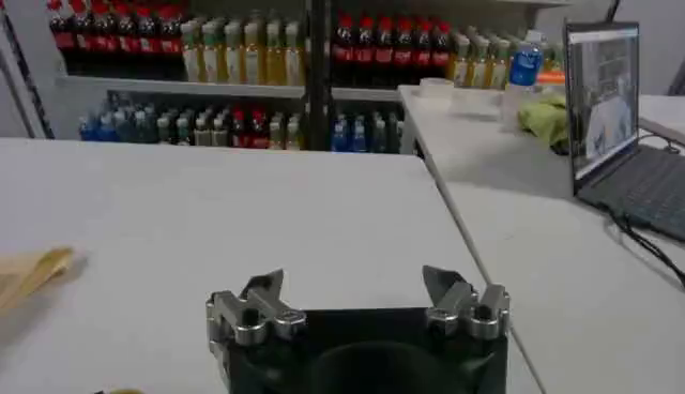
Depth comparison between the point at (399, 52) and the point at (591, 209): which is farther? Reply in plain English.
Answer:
Depth comparison of the point at (399, 52) and the point at (591, 209): the farther is the point at (399, 52).
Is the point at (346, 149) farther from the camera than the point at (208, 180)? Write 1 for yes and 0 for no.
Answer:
1
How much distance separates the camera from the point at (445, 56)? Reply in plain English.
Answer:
From the viewpoint of this photo, the point at (445, 56) is 1.3 metres away.
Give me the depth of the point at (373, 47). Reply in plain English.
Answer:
From where the picture was taken, the point at (373, 47) is about 1.3 metres away.
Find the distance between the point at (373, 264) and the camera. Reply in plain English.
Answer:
From where the picture was taken, the point at (373, 264) is about 0.4 metres away.
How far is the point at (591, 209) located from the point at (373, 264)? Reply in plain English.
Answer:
The distance of the point at (591, 209) from the point at (373, 264) is about 0.4 metres.
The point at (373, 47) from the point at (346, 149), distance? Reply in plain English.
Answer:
Straight-line distance, the point at (373, 47) to the point at (346, 149): 0.4 metres.
